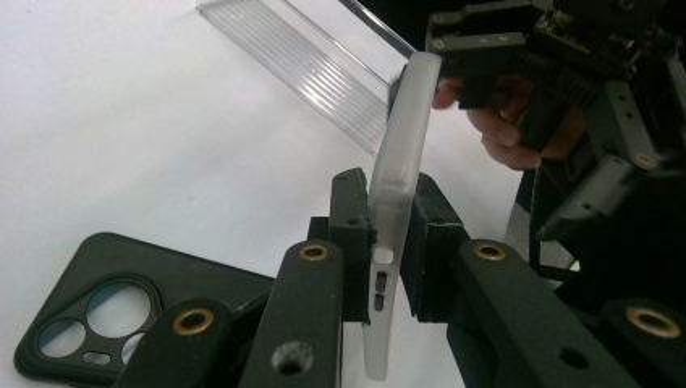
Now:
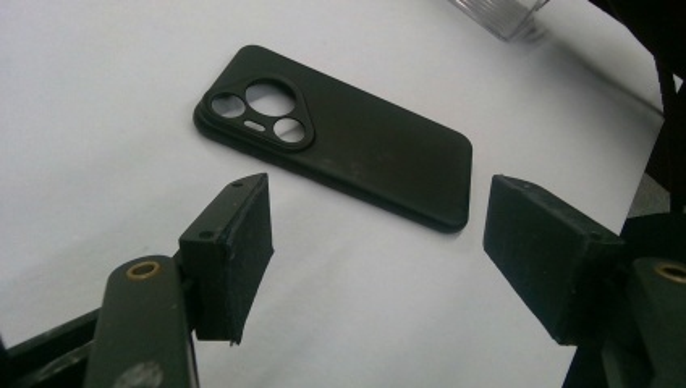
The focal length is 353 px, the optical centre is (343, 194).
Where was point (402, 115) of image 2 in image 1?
[271, 288]
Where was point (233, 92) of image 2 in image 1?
[69, 316]
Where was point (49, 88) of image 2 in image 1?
out of view
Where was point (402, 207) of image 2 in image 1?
out of view
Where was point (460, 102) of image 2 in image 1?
hidden
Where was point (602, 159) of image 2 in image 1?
hidden
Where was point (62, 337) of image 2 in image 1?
on the gripper
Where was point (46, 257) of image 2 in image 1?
out of view
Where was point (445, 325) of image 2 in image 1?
out of view
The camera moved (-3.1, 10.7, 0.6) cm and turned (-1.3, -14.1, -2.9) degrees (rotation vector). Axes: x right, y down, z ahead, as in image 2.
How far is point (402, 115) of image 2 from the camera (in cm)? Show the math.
In image 1: (271, 288)
Lens distortion: small
With the camera's turn undone = (271, 288) rotated by (1.3, 14.1, 2.9) degrees = (355, 276)
Disparity in y = 276 - 115 = 161 px
Pixels from centre = 276 - 194 = 82 px
Depth = (focal length * move down - pixels from centre * move ahead) / disparity = (353 * 10.7 - 82 * 0.6) / 161 = (3777.1 - 49.2) / 161 = 3727.9 / 161 = 23.2 cm
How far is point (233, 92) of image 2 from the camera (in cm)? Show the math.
In image 1: (69, 316)
Lens distortion: small
With the camera's turn undone = (69, 316) rotated by (1.3, 14.1, 2.9) degrees = (185, 281)
Disparity in y = 281 - 92 = 189 px
Pixels from centre = 281 - 194 = 87 px
Depth = (focal length * move down - pixels from centre * move ahead) / disparity = (353 * 10.7 - 87 * 0.6) / 189 = (3777.1 - 52.2) / 189 = 3724.9 / 189 = 19.7 cm
